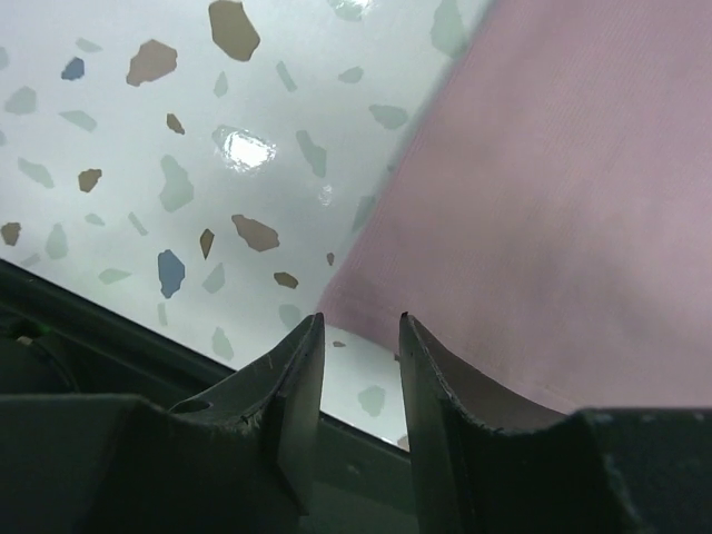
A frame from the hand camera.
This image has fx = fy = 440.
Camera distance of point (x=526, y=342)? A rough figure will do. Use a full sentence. Seen from the camera, point (x=526, y=342) lies at a depth of 18 centimeters.
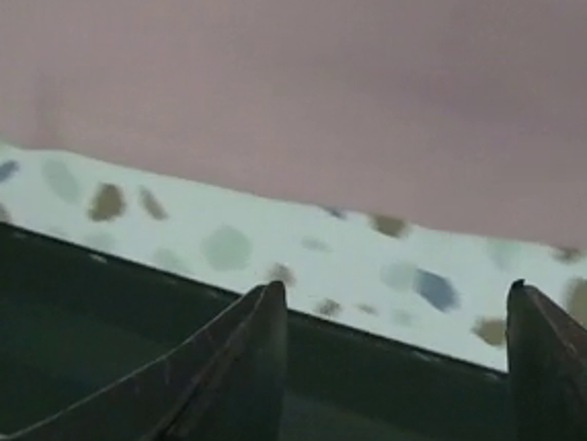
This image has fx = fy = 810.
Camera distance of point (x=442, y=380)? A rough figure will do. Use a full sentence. Seen from the camera, point (x=442, y=380) lies at a depth of 28 centimeters.
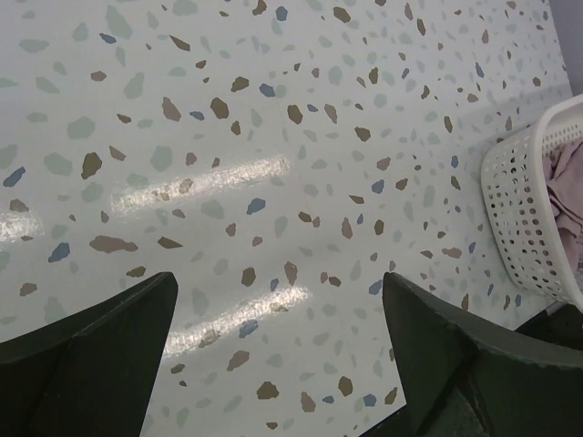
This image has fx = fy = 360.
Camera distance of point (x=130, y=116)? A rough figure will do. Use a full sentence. Seen from the camera, point (x=130, y=116) lies at a depth of 27 centimeters.
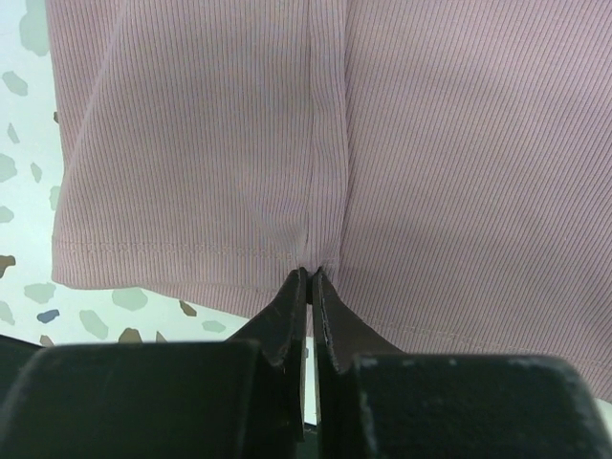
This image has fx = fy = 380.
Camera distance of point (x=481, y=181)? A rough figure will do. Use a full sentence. Seen from the camera, point (x=481, y=181) lies at a depth of 13 centimeters.
